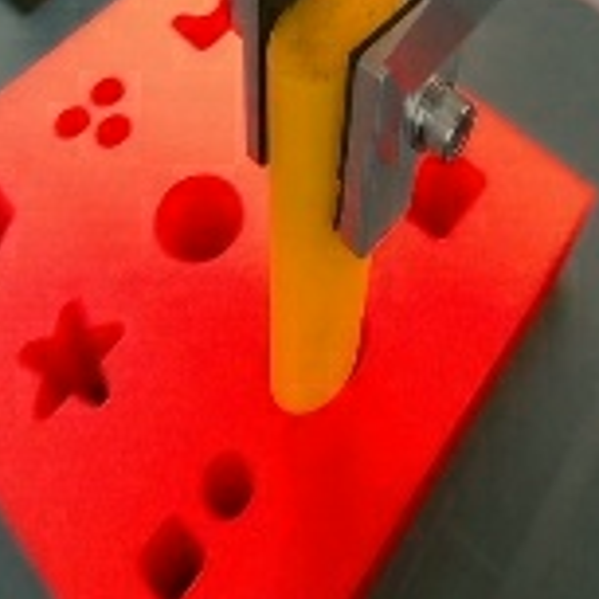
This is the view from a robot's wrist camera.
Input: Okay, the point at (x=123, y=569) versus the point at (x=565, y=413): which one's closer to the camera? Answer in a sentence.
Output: For the point at (x=123, y=569) versus the point at (x=565, y=413), closer to the camera is the point at (x=123, y=569).
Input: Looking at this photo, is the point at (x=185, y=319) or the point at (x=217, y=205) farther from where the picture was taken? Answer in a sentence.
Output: Ranking the point at (x=185, y=319) and the point at (x=217, y=205) by depth, the farther comes out as the point at (x=217, y=205).
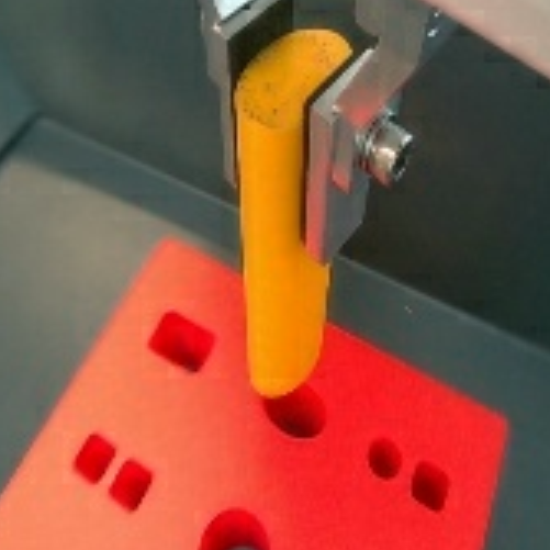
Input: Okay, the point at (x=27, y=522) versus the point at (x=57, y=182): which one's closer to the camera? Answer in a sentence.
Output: For the point at (x=27, y=522) versus the point at (x=57, y=182), closer to the camera is the point at (x=27, y=522).
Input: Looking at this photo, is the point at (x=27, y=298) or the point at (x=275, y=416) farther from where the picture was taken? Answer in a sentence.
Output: Ranking the point at (x=27, y=298) and the point at (x=275, y=416) by depth, the farther comes out as the point at (x=27, y=298).
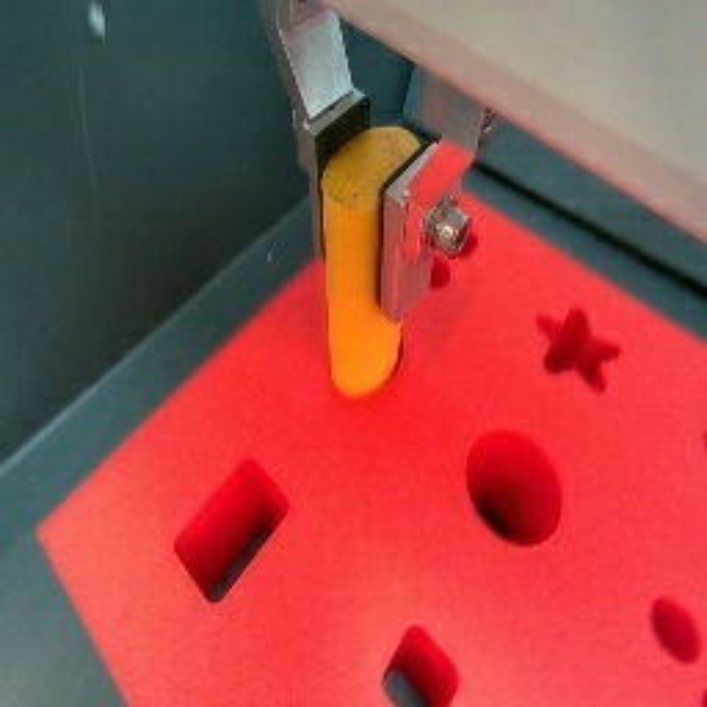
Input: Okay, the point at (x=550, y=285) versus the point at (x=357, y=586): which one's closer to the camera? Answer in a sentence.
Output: For the point at (x=550, y=285) versus the point at (x=357, y=586), closer to the camera is the point at (x=357, y=586).
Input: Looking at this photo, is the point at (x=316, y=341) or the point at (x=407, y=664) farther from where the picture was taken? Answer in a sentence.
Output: Ranking the point at (x=316, y=341) and the point at (x=407, y=664) by depth, the farther comes out as the point at (x=316, y=341).
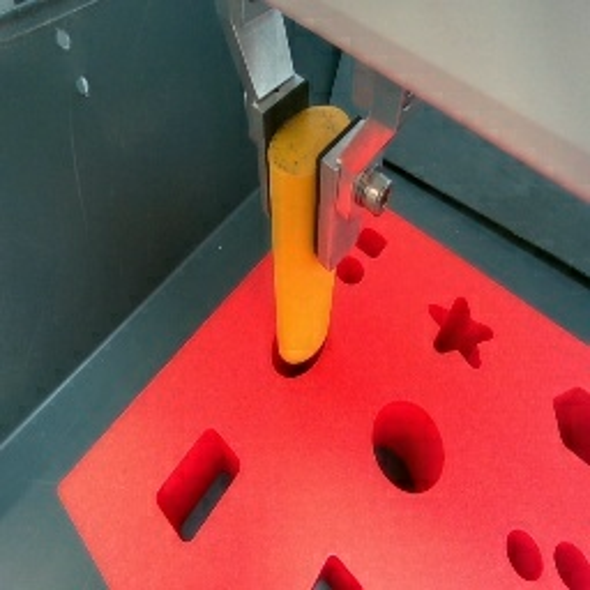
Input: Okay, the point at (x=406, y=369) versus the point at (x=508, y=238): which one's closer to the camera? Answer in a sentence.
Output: For the point at (x=406, y=369) versus the point at (x=508, y=238), closer to the camera is the point at (x=406, y=369).
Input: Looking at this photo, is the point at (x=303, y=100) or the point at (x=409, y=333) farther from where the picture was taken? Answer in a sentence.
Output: Ranking the point at (x=303, y=100) and the point at (x=409, y=333) by depth, the farther comes out as the point at (x=409, y=333).
